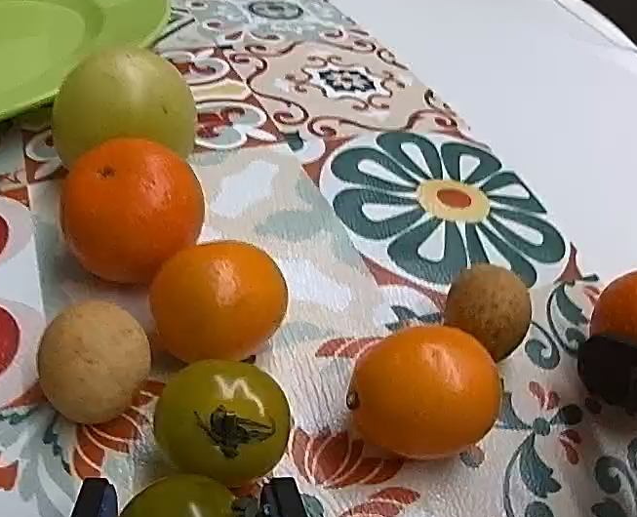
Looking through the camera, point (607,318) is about 170 mm away.
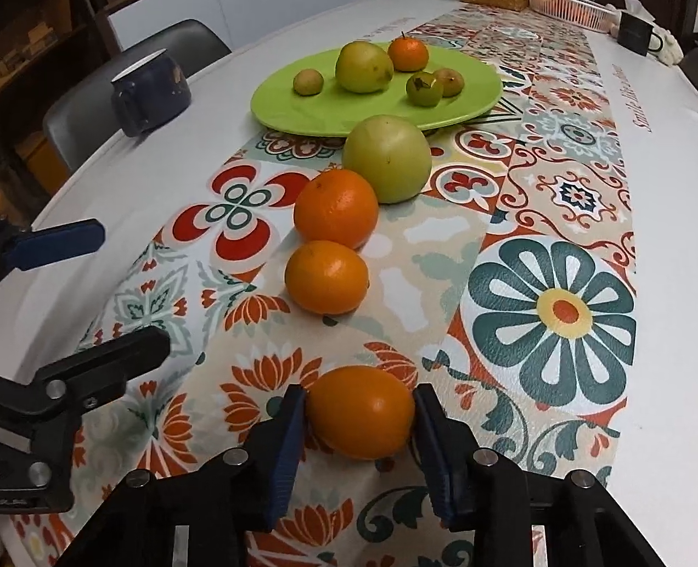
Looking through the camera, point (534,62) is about 315 mm away.
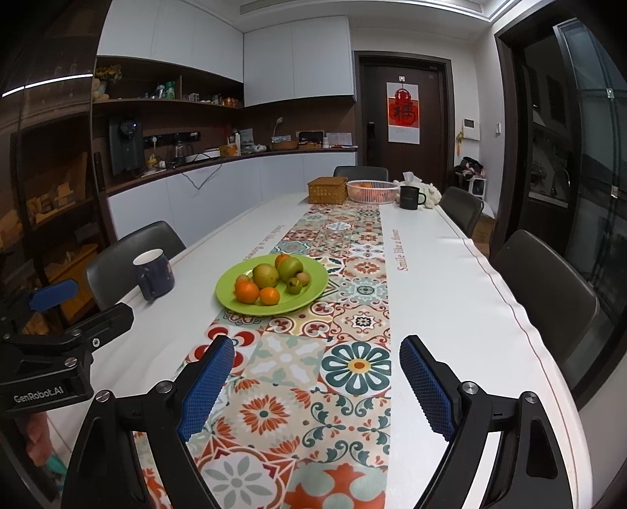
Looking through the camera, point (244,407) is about 244 mm away.
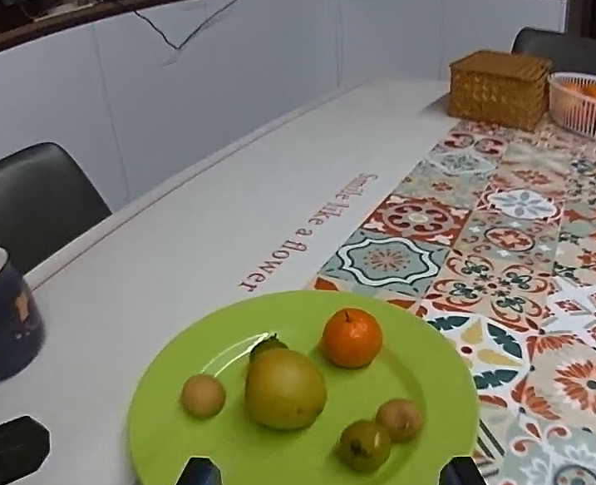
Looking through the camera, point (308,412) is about 287 mm away.
